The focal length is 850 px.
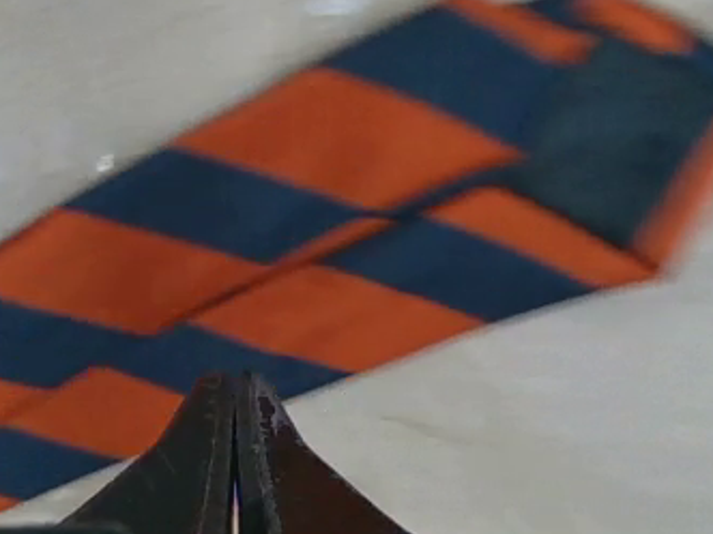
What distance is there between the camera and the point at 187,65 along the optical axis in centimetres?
17.0

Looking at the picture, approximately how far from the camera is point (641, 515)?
0.777 feet

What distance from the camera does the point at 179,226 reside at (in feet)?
0.587

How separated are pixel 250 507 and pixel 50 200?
11.3 cm

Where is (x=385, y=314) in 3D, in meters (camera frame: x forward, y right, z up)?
(0.194, 0.006, -0.011)

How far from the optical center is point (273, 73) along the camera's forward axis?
0.570 feet

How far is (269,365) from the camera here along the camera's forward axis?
0.193 meters

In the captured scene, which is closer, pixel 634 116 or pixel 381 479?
pixel 634 116

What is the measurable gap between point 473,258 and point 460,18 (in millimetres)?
51

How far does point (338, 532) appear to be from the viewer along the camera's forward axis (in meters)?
0.079

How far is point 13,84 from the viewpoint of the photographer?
0.166m

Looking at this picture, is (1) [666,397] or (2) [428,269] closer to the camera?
(2) [428,269]

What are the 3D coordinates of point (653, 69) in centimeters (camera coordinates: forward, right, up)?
(18.5, 6.1, 4.1)

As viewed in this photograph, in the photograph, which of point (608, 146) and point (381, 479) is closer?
point (608, 146)

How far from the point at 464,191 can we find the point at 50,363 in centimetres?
10.0

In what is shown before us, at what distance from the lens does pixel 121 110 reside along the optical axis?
0.171 metres

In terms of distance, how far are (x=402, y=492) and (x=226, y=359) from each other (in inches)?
2.50

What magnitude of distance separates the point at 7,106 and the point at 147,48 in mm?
31

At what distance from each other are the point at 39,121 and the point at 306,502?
11.6 centimetres

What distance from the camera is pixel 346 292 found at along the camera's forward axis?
0.191 meters

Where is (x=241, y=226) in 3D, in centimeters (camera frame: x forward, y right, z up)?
(18.0, -2.5, 0.9)
